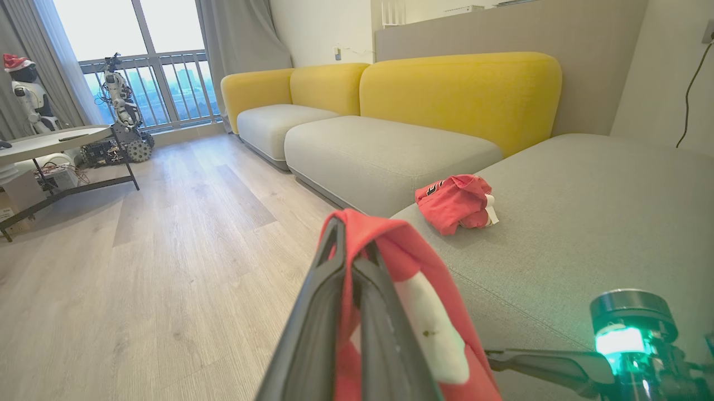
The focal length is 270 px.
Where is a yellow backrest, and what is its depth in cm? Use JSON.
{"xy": [484, 96], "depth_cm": 117.6}
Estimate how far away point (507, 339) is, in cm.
41.1
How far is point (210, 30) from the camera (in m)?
2.97
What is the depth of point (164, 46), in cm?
301.1
